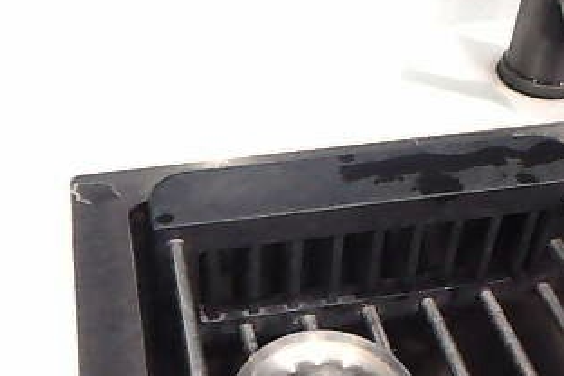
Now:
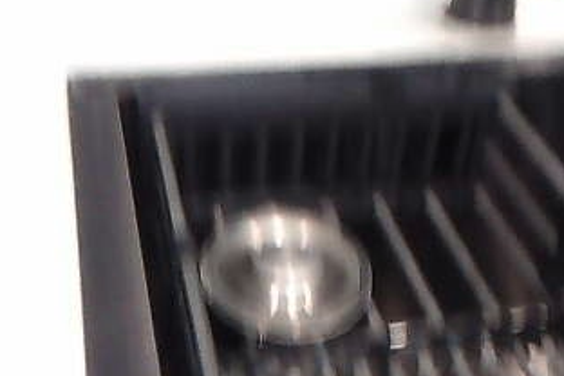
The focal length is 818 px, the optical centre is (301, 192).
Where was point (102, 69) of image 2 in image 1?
[112, 172]
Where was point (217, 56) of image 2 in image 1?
[243, 146]
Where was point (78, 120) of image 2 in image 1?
[85, 250]
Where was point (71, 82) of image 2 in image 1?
[77, 194]
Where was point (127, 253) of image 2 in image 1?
out of view
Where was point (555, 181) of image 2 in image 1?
out of view
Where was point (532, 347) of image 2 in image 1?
out of view
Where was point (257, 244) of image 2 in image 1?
out of view
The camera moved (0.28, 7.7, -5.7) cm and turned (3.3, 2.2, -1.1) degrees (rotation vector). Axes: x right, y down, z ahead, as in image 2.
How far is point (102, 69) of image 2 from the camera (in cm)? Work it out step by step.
Match in image 1: (112, 172)
Lens distortion: small
Corrected for the turn = (112, 172) rotated by (-3.3, -2.2, 1.1) degrees = (79, 215)
Disparity in y = 215 − 69 = 146 px
Pixels from centre = 215 − 192 = 23 px
Depth = (focal length × move down − pixels from centre × move ahead) ÷ disparity = (818 × 7.7 − 23 × (-5.7)) ÷ 146 = (6298.6 − (-131.1)) ÷ 146 = 6429.7 ÷ 146 = 44.0 cm
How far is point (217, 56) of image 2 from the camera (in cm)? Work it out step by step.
Match in image 1: (243, 146)
Lens distortion: small
Corrected for the turn = (243, 146) rotated by (-3.3, -2.2, 1.1) degrees = (212, 192)
Disparity in y = 192 − 56 = 136 px
Pixels from centre = 192 − 192 = 0 px
Depth = (focal length × move down − pixels from centre × move ahead) ÷ disparity = (818 × 7.7 − 0 × (-5.7)) ÷ 136 = (6298.6 − 0) ÷ 136 = 6298.6 ÷ 136 = 46.3 cm
